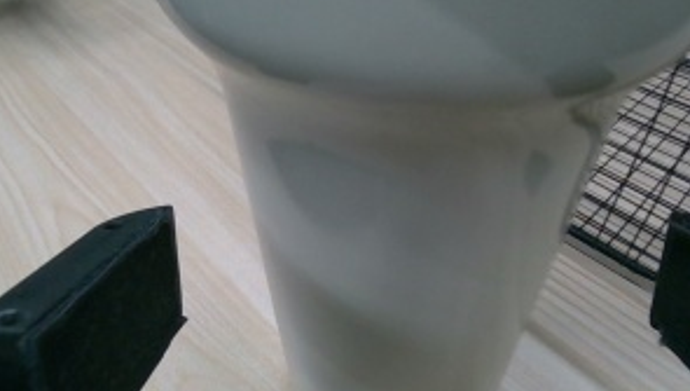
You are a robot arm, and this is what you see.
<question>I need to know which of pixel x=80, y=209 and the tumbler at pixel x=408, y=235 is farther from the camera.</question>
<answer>pixel x=80, y=209</answer>
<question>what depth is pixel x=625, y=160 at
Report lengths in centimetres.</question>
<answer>27</answer>
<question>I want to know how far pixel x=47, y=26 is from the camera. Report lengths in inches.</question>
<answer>16</answer>
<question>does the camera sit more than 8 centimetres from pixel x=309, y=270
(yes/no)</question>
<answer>Yes.</answer>
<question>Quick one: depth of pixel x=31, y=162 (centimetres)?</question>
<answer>28</answer>
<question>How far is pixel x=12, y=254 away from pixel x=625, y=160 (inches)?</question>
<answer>12</answer>
